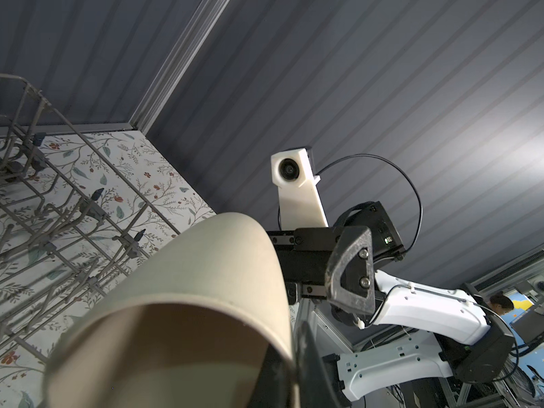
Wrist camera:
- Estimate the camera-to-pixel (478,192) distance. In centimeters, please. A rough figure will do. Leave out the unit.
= 55
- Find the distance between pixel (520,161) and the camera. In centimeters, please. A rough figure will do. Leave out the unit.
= 50
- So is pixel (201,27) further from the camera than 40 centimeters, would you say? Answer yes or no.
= Yes.
